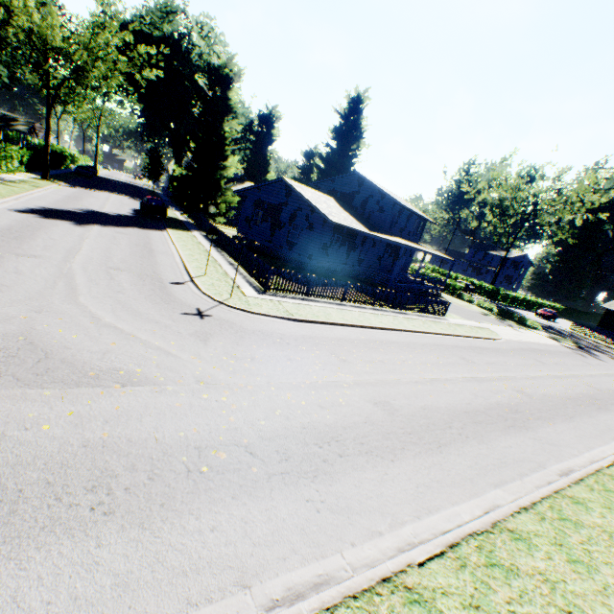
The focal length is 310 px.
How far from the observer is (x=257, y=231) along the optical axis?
28844 mm

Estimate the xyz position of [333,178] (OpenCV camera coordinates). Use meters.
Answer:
(2.98, -14.46, 34.66)

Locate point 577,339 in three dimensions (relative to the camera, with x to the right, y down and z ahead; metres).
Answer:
(31.64, 3.77, 35.97)

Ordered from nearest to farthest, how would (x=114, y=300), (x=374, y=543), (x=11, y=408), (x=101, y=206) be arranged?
(x=374, y=543) → (x=11, y=408) → (x=114, y=300) → (x=101, y=206)

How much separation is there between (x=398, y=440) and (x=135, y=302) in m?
8.76

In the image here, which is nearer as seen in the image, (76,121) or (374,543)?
(374,543)

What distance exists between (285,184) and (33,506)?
86.0 feet

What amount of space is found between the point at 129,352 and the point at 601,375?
89.8 feet

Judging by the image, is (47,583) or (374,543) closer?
(47,583)

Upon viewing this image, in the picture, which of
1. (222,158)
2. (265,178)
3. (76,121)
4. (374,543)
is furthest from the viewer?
(76,121)

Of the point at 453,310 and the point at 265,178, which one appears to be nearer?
the point at 453,310

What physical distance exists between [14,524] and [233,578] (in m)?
2.55

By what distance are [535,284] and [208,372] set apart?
3724 inches

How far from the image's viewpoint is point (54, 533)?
3490 mm

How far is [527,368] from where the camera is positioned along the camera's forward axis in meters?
16.5

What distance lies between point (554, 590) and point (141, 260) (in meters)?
16.6

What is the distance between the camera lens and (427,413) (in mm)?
8633

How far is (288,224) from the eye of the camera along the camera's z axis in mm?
26359

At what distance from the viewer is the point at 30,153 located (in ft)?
105

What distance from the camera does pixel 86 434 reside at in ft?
15.8

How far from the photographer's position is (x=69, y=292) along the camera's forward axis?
30.3 ft

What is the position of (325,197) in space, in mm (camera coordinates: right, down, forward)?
(1815, -10656, 29781)

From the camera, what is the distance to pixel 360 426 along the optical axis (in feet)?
23.4
